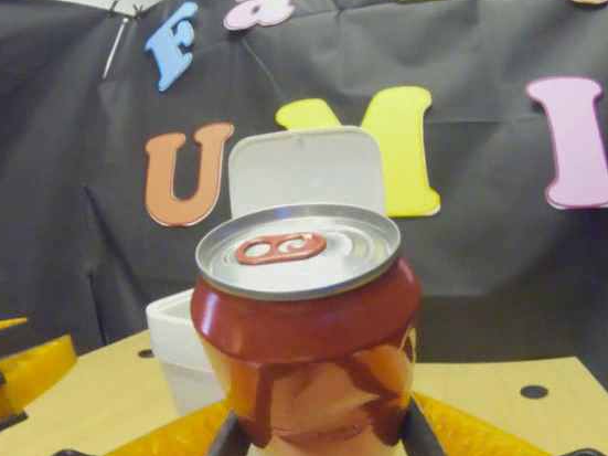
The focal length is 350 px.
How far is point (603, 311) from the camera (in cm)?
55.0
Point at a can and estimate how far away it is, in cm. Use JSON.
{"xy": [305, 304], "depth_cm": 7.6}
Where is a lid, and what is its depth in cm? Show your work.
Location: (299, 251)
Edges: (197, 263), (400, 240)
Span in pixels = sqrt((400 - 197)^2 + (263 - 240)^2) = 204 px
Real span: about 5.3 cm
Depth = focal length * real span / span in pixels = 350 * 5.3 / 204 = 9.1 cm
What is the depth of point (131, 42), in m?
0.991
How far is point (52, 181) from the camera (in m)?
0.887
